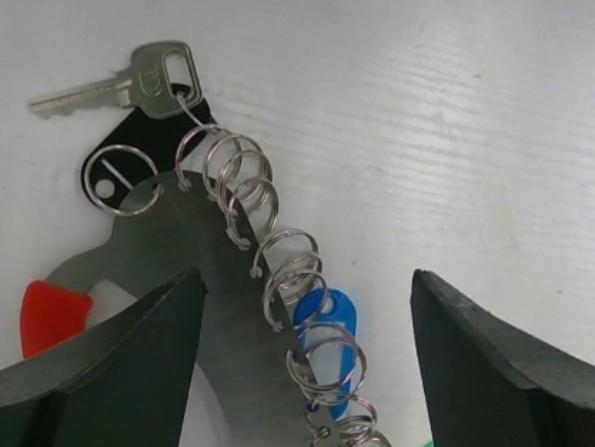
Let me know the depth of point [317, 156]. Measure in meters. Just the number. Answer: 0.189
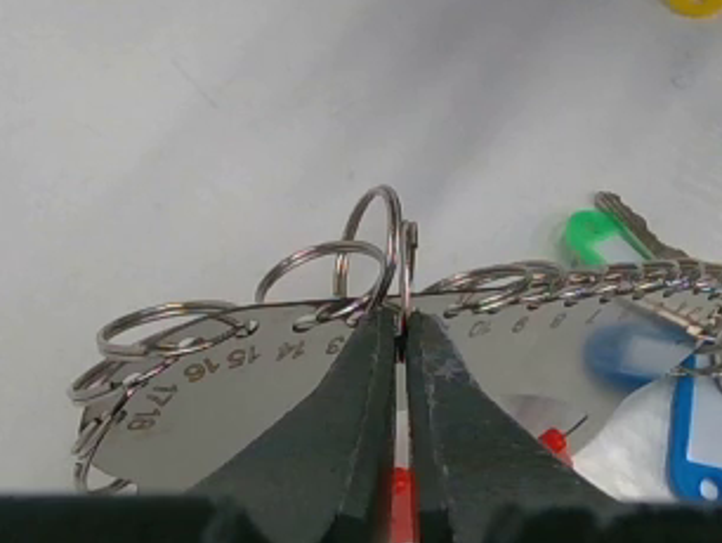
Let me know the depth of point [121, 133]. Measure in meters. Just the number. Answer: 0.296
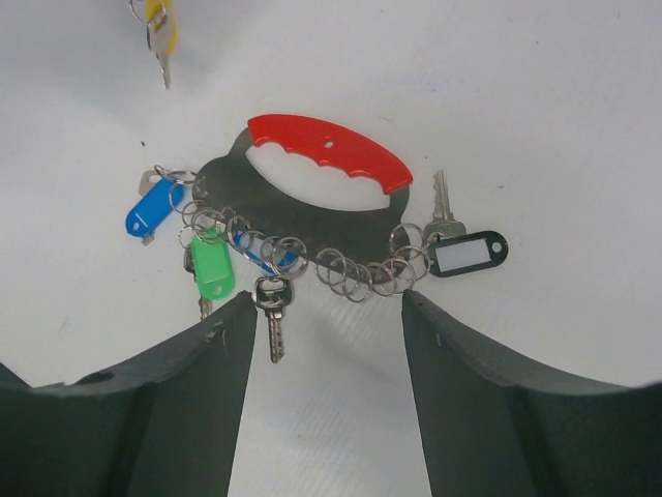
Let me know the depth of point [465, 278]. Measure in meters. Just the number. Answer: 0.235
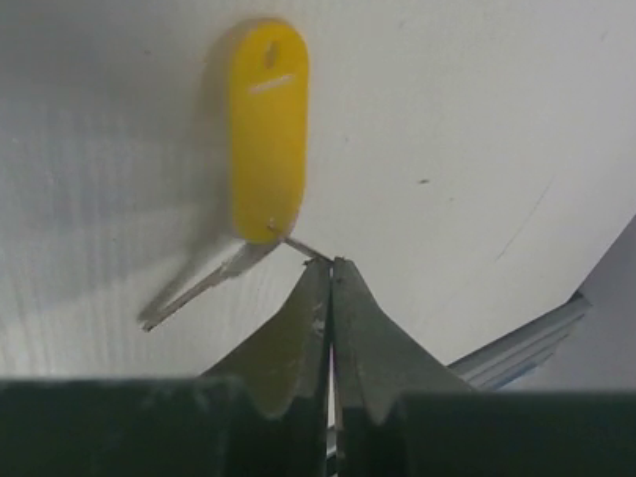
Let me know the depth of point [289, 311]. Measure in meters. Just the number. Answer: 0.106
